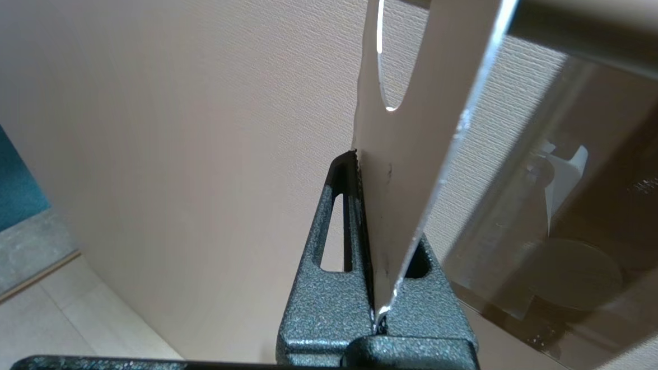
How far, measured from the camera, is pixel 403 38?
143mm

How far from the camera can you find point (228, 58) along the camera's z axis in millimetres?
210

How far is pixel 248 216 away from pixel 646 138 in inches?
9.98

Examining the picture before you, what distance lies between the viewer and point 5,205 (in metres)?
1.249

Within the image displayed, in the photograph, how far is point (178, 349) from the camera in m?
0.863

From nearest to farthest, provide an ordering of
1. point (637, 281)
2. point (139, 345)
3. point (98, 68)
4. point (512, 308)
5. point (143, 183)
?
point (637, 281), point (512, 308), point (98, 68), point (143, 183), point (139, 345)

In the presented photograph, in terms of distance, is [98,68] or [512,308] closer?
[512,308]

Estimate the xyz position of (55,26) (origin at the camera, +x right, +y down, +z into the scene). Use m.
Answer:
(-0.250, -0.146, 0.325)

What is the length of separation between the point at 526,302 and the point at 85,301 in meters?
1.176

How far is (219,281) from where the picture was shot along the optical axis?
42.7 cm

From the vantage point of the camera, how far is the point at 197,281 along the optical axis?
18.86 inches

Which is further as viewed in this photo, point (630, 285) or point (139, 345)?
point (139, 345)

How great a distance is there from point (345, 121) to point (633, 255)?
12.5 centimetres

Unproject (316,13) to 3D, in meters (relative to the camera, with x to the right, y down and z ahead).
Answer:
(-0.006, -0.076, 0.159)

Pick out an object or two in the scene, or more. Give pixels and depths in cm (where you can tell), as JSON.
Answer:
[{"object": "door handle", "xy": [579, 20]}, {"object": "sign", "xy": [411, 149]}, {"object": "beige door", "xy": [161, 120], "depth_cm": 29.9}]

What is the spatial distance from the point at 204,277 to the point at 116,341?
2.283 feet

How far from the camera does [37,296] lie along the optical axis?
100.8 cm

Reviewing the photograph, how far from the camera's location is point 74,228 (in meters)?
0.849
